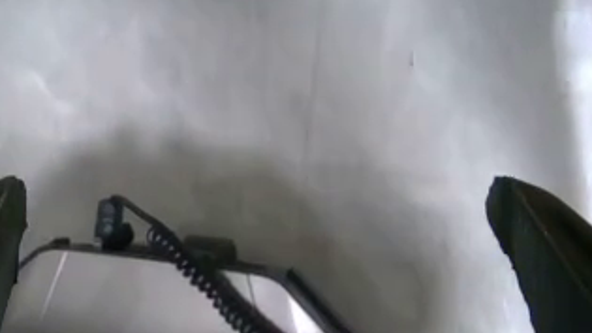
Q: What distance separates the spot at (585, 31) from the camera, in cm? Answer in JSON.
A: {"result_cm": 71.0}
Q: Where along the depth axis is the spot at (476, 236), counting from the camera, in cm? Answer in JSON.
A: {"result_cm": 71.9}
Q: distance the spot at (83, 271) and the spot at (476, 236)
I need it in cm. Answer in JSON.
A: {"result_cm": 43.3}
